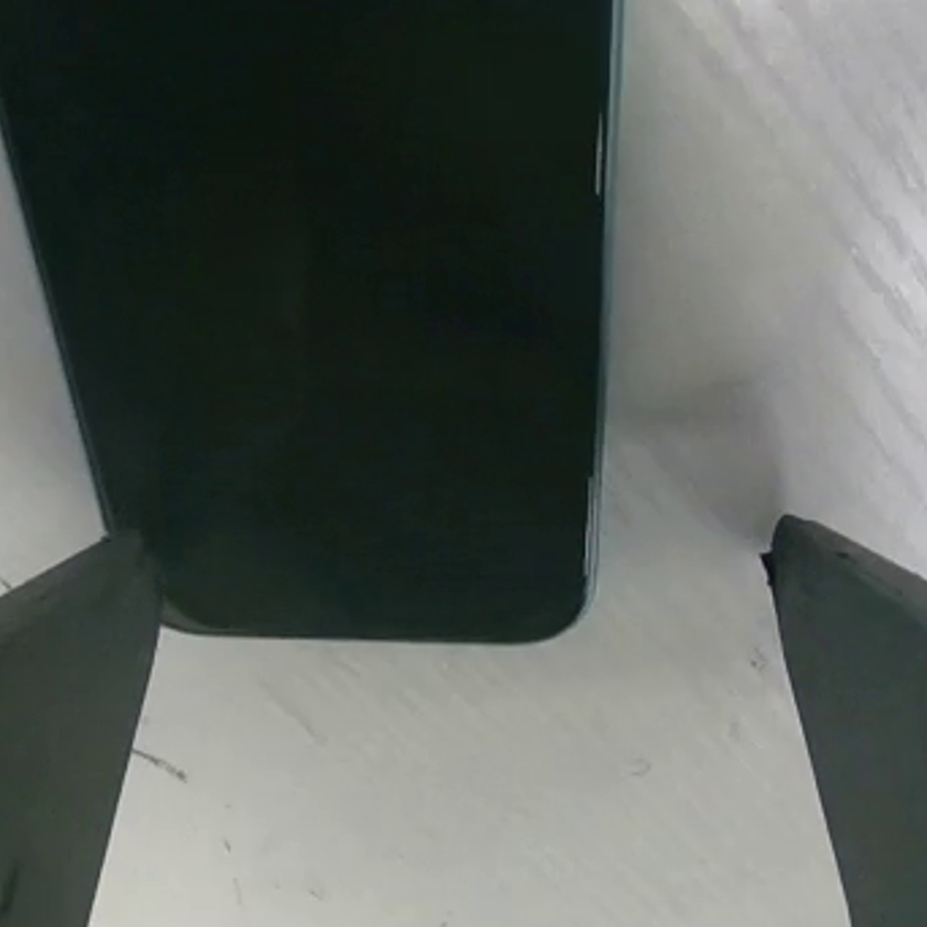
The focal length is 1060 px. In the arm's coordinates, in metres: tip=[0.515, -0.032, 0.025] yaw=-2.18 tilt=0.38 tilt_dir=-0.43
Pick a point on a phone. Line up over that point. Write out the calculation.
Phone: pixel (310, 158)
Where the gripper would land: (462, 539)
Error right in the image ≈ -0.016 m
Error up in the image ≈ 0.055 m
Image right, in the arm's axes = (cos(yaw), sin(yaw)) = (cos(-2.18), sin(-2.18)) = (-0.572, -0.820)
Image up, in the arm's axes = (-sin(yaw), cos(yaw)) = (0.820, -0.572)
Move = error right × image right + error up × image up = -0.016 × (-0.572, -0.820) + 0.055 × (0.820, -0.572) = (0.054, -0.018) m
Goal = tip + move = (0.515, -0.032) + (0.054, -0.018) = (0.569, -0.050) m
Distance to move = √(0.054² + (-0.018)²) = 0.057 m
Already lined up (within 0.02 m)? 0.057 ≥ 0.02, so no
